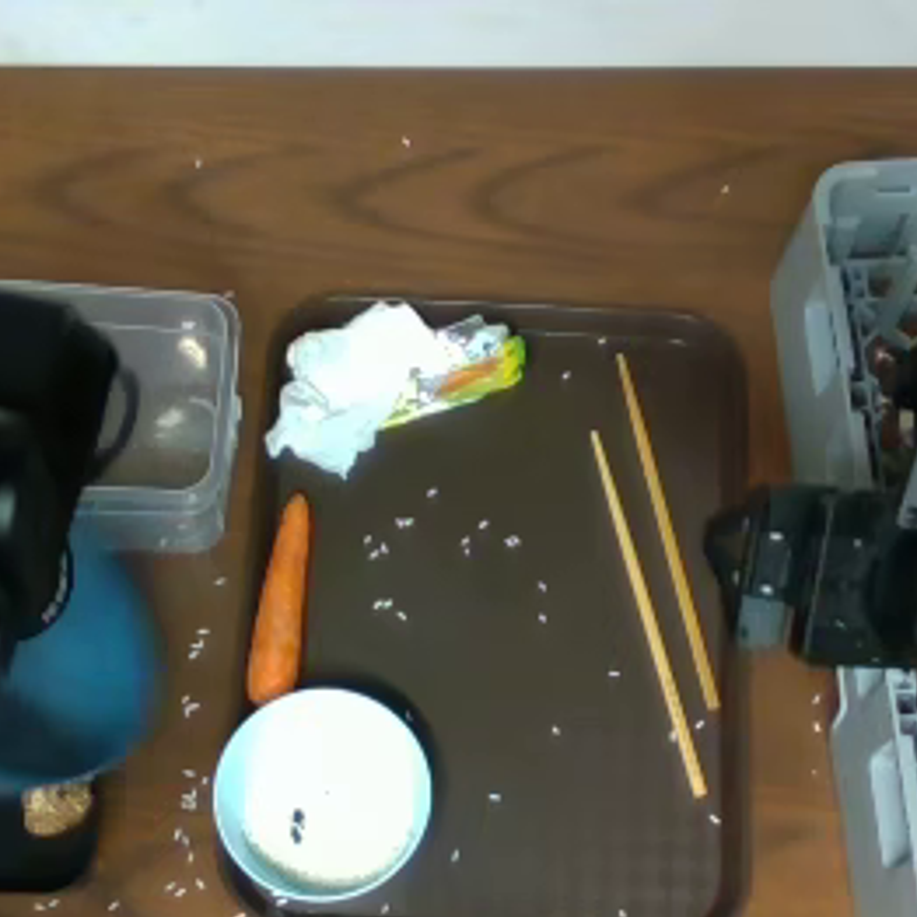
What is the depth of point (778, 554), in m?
0.615
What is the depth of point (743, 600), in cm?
62.3
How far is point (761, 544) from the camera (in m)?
0.612
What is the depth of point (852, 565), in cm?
60.1
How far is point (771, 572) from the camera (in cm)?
61.6
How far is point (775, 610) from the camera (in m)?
0.628
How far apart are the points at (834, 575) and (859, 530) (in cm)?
1.9
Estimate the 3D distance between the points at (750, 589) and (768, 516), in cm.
2.9
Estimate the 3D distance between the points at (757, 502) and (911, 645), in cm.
8.0
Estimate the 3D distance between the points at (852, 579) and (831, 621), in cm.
1.8
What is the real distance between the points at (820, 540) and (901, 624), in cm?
4.2
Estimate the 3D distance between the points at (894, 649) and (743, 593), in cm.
6.0
